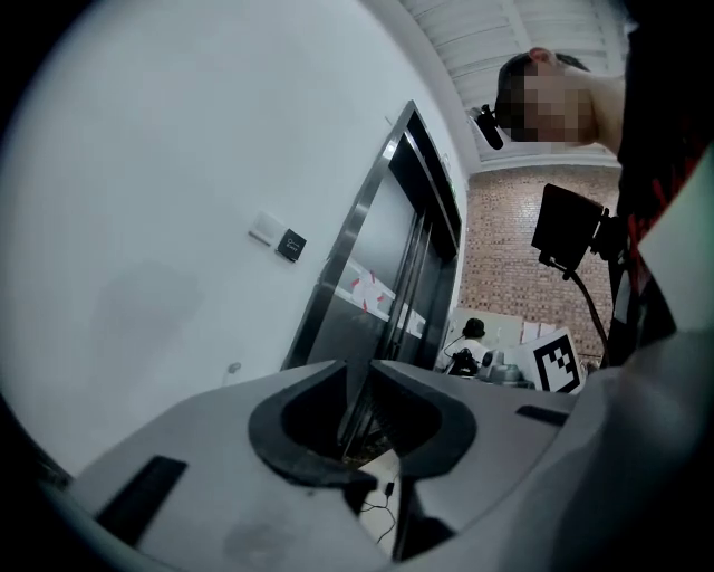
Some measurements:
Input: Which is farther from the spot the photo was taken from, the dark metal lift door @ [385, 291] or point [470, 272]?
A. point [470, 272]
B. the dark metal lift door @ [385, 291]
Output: A.
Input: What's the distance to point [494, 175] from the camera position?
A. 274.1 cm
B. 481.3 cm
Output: A.
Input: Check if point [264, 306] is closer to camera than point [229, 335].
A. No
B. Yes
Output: A.
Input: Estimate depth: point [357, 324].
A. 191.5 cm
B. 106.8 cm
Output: B.
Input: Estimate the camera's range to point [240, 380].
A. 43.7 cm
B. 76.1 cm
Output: A.
